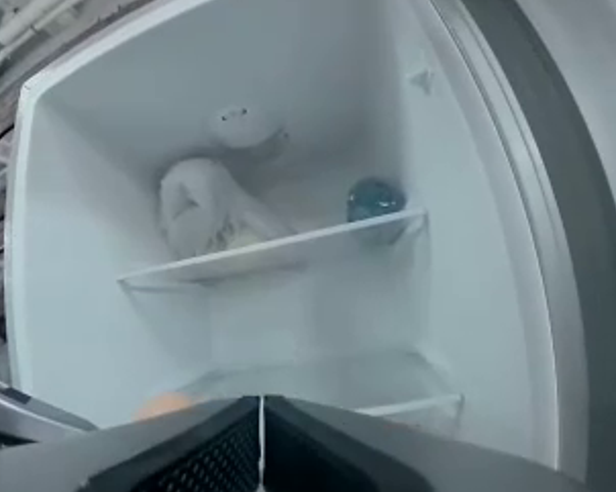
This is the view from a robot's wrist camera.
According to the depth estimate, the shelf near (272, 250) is 0.360 meters from the camera.
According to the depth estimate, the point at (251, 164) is 0.563 meters from the camera.
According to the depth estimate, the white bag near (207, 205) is 0.477 meters from the camera.
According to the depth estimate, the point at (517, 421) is 0.183 meters from the camera.
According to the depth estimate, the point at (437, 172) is 0.275 meters from the camera.
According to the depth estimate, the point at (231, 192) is 0.504 meters from the camera.
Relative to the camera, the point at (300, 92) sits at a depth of 0.405 meters.
